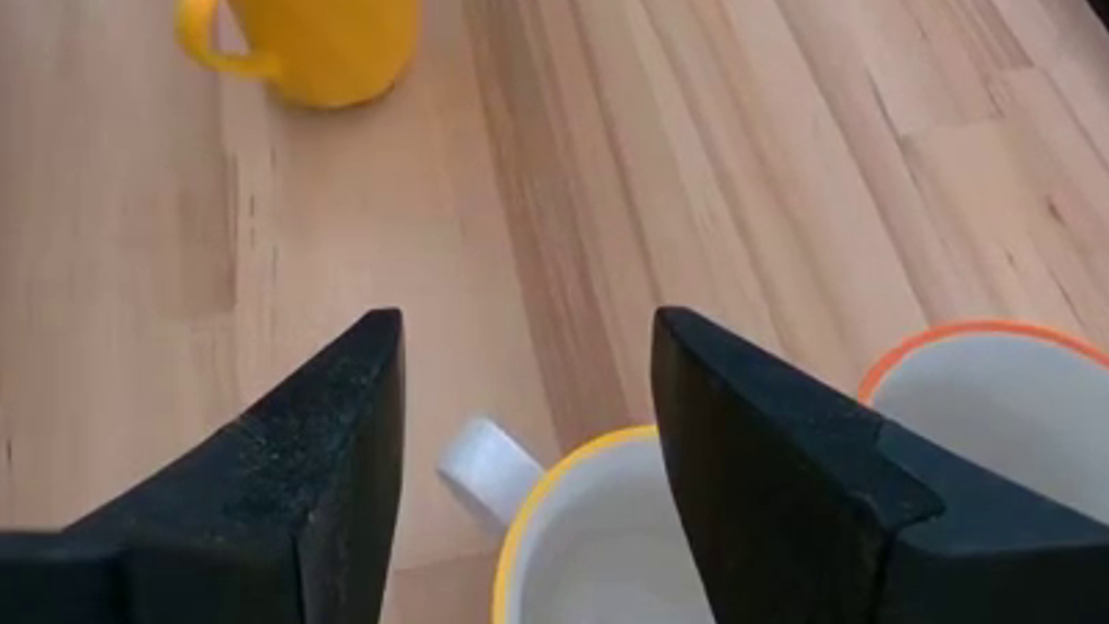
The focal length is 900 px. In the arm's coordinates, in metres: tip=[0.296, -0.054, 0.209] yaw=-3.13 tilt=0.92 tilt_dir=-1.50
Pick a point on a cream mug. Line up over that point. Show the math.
Cream mug: at (613, 567)
Going straight down, the gripper lands at: (534, 530)
Error right in the image ~ 0.027 m
Error up in the image ~ 0.008 m, ignoring height (the point only appears below the landing spot because of the viewpoint)
Image right, in the arm's axes = (cos(yaw), sin(yaw)) = (cos(-3.13), sin(-3.13)) = (-1.000, -0.012)
Image up, in the arm's axes = (-sin(yaw), cos(yaw)) = (0.012, -1.000)
Move = error right * image right + error up * image up = 0.027 * (-1.000, -0.012) + 0.008 * (0.012, -1.000) = (-0.027, -0.008) m
Target = tip + move = (0.296, -0.054) + (-0.027, -0.008) = (0.269, -0.062) m
Distance to move = sqrt((-0.027)**2 + (-0.008)**2) = 0.028 m
Lined up already (within 0.02 m)? 0.028 >= 0.02, so no
